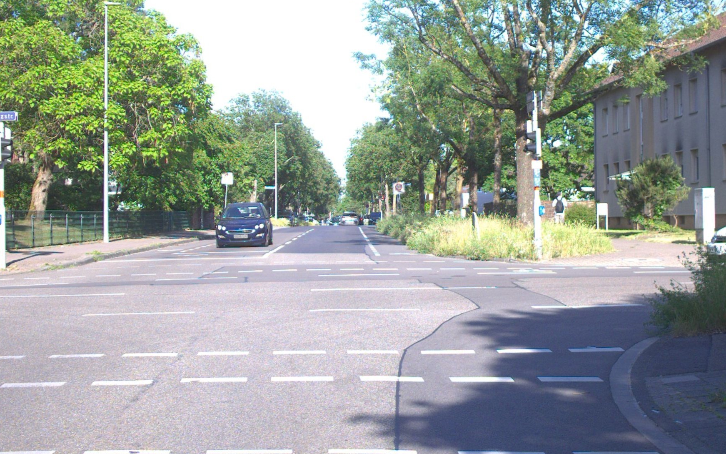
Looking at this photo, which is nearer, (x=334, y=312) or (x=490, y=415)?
(x=490, y=415)

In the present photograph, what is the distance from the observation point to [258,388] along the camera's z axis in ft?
36.4

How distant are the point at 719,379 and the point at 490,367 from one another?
2013 mm

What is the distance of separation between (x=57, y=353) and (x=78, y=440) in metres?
5.16

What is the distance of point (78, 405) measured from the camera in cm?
1034

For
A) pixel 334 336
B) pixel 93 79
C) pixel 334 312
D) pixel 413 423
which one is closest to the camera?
pixel 413 423

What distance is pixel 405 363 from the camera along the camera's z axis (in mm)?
12625

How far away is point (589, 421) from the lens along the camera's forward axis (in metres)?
9.58

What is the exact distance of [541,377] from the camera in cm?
1170

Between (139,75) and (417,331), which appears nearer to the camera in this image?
(417,331)

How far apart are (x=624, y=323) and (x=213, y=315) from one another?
5.22 meters

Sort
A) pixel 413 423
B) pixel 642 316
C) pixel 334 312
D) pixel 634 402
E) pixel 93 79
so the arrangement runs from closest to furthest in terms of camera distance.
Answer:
pixel 413 423
pixel 634 402
pixel 642 316
pixel 334 312
pixel 93 79

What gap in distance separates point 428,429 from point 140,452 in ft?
6.37

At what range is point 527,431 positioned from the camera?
914 centimetres

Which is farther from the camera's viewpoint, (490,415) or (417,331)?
(417,331)

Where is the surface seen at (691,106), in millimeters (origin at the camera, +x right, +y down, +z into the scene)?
(13636, -4936, 59069)

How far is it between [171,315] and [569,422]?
30.9ft

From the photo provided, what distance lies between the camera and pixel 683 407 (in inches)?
398

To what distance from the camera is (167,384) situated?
11.3 metres

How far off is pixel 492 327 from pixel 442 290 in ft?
20.7

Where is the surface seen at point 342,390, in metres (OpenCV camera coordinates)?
(-0.16, 1.23, 10.84)

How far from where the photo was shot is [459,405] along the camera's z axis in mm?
10202

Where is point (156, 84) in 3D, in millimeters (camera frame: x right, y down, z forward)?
(-7676, -5262, 53160)
